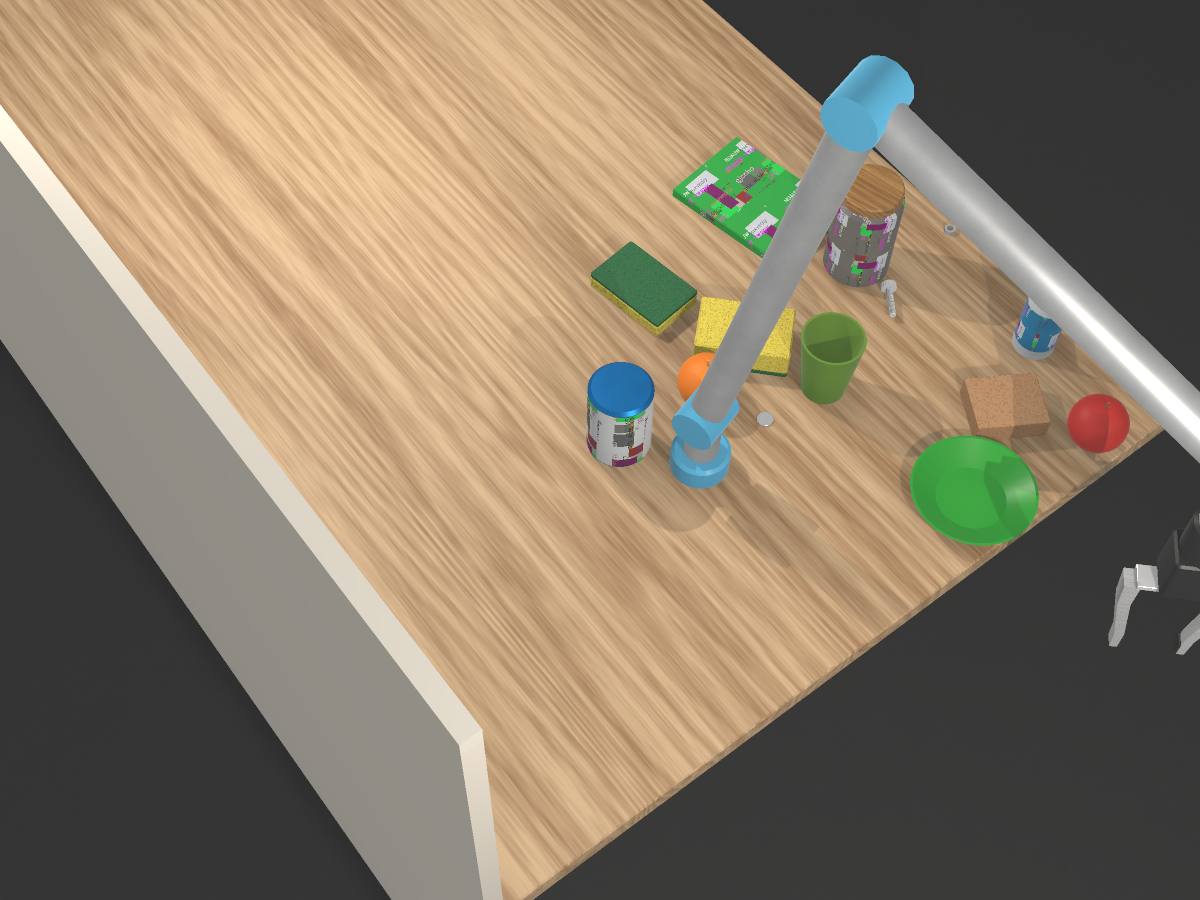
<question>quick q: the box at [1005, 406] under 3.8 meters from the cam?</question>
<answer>yes</answer>
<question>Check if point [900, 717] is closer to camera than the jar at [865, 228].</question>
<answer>no</answer>
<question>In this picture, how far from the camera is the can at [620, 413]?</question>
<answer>Somewhere near 1.73 meters.</answer>
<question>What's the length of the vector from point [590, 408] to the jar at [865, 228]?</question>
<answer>They're about 0.40 meters apart.</answer>
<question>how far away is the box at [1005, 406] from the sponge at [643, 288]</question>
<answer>0.45 meters or so.</answer>
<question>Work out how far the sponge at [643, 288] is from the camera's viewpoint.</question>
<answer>Somewhere near 1.93 meters.</answer>
